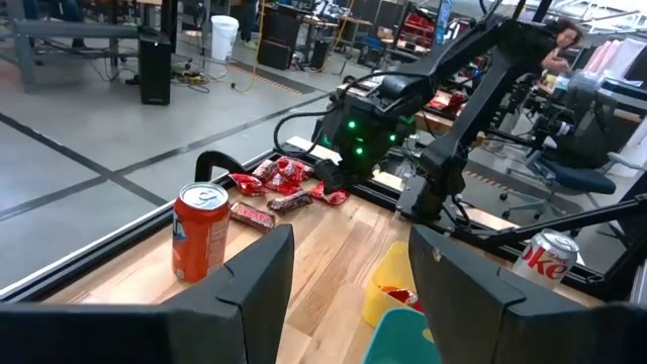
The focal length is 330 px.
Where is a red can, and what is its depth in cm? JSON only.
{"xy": [200, 207], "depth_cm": 37.0}
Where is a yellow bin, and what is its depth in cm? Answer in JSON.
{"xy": [391, 276], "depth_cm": 48.7}
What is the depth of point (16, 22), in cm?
262.4
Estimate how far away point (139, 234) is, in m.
0.462
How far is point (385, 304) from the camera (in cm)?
40.9
